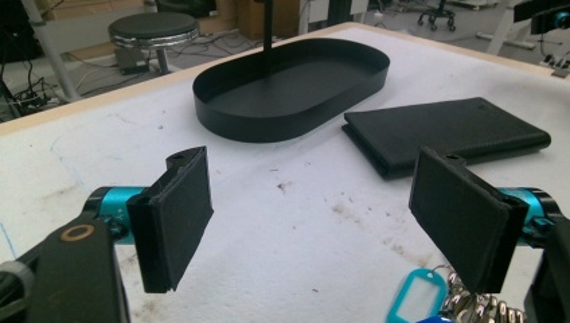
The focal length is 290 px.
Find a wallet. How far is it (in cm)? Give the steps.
Pixel: (465, 128)
Edges: (358, 146), (532, 125)
Span in pixels = √((532 - 358)² + (146 - 125)²) = 175 px
Real span ≈ 18.6 cm
Distance from the camera = focal length × real span / span in pixels = 290 × 18.6 / 175 = 30.8 cm
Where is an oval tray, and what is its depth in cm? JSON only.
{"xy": [269, 94], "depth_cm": 38.0}
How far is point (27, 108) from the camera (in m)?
1.47
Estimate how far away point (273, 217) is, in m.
0.22
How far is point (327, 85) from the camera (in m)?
0.41
